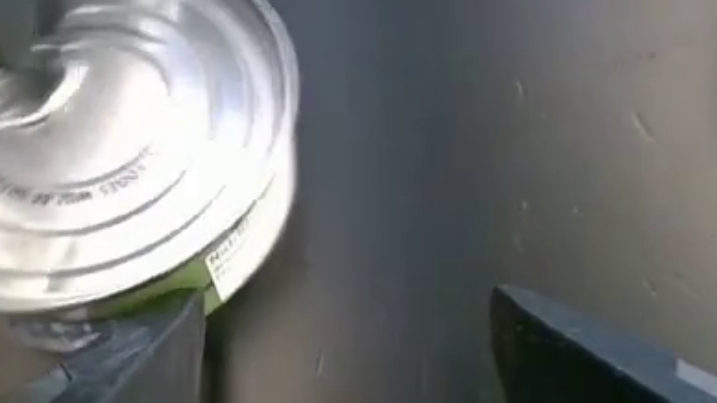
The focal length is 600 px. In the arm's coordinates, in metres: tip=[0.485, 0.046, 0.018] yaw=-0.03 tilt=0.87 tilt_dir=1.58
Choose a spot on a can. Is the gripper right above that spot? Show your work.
Can: pixel (67, 152)
Where the gripper would land: (347, 343)
Offset right in the image ≈ -0.055 m
Offset up in the image ≈ 0.030 m
Image right, in the arm's axes = (cos(yaw), sin(yaw)) = (cos(-0.03), sin(-0.03)) = (1.000, -0.030)
Image up, in the arm's axes = (-sin(yaw), cos(yaw)) = (0.030, 1.000)
Move = offset right × image right + offset up × image up = -0.055 × (1.000, -0.030) + 0.030 × (0.030, 1.000) = (-0.054, 0.032) m
Target = tip + move = (0.485, 0.046) + (-0.054, 0.032) = (0.431, 0.078) m
Distance to move = √((-0.054)² + 0.032²) = 0.063 m
Lined up (within 0.02 m)? 0.063 ≥ 0.02, so no
